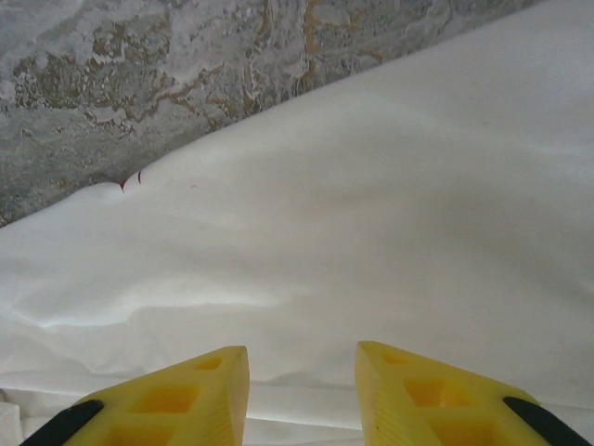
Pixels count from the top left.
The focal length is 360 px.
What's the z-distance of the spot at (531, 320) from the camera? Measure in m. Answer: around 0.112 meters
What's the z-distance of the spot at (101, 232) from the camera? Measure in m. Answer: around 0.185 meters
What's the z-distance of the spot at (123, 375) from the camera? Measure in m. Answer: around 0.196 meters
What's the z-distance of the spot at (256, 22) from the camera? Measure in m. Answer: around 0.133 meters
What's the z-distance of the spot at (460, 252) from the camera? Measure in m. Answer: around 0.117 meters
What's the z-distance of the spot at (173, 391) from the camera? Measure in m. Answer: around 0.072 meters
